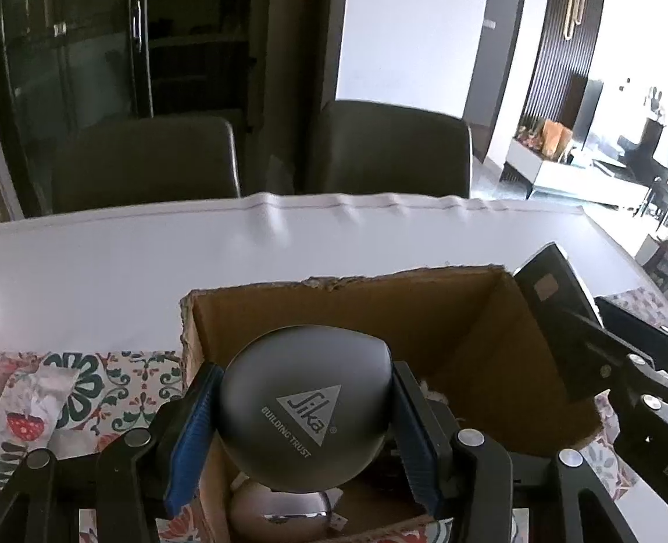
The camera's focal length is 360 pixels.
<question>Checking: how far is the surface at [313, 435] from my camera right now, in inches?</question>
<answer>3.5 inches</answer>
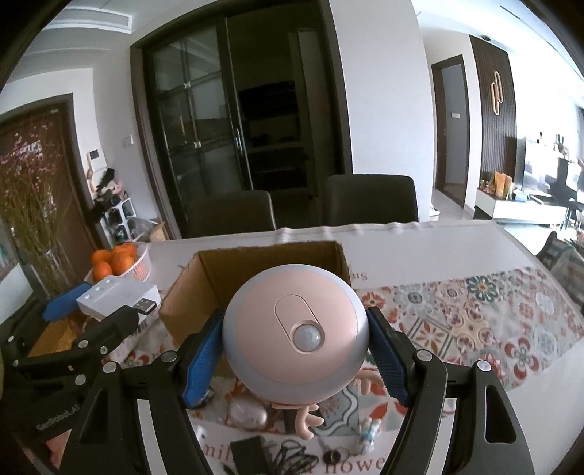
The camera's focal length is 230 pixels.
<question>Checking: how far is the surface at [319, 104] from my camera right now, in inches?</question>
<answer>52.4 inches</answer>
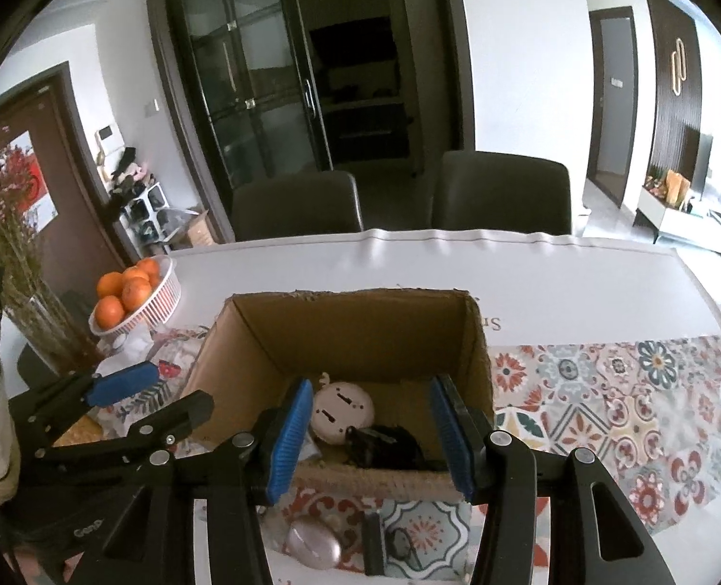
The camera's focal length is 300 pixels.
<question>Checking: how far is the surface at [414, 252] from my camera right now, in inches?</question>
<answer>21.3 inches</answer>
